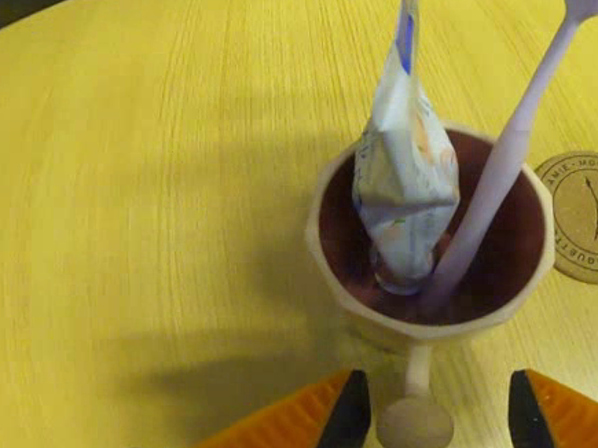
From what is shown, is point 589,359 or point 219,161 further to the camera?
point 219,161

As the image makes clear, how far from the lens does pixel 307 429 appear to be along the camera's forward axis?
0.113m

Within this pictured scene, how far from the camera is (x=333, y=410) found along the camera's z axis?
12.3 centimetres

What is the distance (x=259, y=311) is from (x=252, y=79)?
176 millimetres

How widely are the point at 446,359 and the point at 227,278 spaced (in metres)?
0.122

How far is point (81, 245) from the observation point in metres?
0.265

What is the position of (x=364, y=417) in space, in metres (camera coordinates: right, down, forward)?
(0.018, 0.077, 0.141)

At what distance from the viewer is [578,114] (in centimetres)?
23.7

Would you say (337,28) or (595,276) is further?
(337,28)

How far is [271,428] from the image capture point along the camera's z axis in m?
0.114

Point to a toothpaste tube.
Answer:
(402, 175)

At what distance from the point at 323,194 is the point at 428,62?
0.648 feet

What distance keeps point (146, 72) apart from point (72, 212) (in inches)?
5.23

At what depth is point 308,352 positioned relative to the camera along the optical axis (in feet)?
0.701

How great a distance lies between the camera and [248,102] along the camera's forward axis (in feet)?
0.933

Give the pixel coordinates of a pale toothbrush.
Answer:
(502,164)

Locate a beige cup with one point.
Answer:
(432,307)

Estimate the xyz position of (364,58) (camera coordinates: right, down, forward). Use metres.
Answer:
(0.041, -0.130, 0.285)

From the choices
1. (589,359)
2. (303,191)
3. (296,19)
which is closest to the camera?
(589,359)

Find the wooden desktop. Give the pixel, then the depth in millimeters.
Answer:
(120, 228), 264 millimeters

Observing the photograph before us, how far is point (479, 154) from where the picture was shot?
13.6 cm
